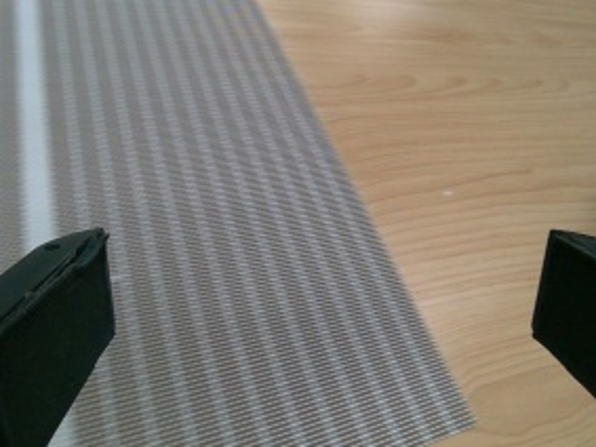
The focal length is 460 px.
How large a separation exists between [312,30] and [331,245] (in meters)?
0.193

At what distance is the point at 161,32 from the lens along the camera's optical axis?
0.949 ft

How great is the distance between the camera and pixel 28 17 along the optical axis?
26.3 centimetres

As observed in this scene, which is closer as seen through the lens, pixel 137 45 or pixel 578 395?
pixel 578 395

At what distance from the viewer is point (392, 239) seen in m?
0.244

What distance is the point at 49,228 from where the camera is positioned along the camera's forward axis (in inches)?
7.52

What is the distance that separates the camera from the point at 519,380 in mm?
216

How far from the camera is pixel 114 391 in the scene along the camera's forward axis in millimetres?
162

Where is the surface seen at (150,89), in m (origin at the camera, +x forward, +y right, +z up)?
(0.256, -0.084, 0.076)

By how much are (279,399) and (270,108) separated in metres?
0.169

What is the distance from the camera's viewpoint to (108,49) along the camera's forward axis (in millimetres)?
266

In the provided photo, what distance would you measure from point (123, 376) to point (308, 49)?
0.252 metres

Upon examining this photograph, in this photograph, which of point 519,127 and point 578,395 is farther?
point 519,127

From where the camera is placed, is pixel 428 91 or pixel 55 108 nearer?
pixel 55 108

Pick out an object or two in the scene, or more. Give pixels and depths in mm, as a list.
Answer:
- mat (152, 180): 220 mm

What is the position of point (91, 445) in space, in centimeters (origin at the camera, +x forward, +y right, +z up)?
(15.1, -7.0, -7.5)

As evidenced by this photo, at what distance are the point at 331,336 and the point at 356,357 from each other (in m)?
0.014

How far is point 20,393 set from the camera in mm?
62
